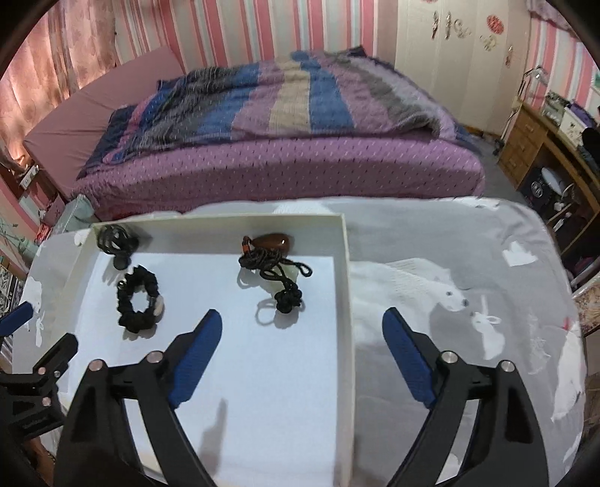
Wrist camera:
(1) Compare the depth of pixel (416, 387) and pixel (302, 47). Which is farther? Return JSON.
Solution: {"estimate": "pixel (302, 47)"}
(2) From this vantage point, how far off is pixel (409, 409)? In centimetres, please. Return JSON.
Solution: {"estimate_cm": 13.6}
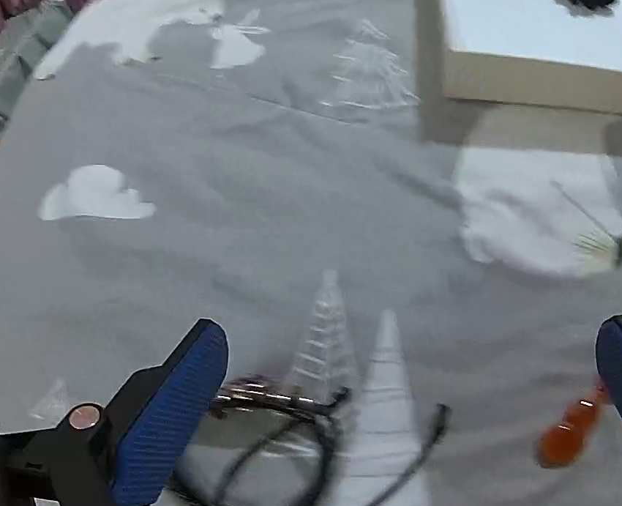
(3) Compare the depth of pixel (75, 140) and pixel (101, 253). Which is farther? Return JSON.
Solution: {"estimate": "pixel (75, 140)"}
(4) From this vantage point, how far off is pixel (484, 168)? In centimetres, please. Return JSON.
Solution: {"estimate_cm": 20.9}
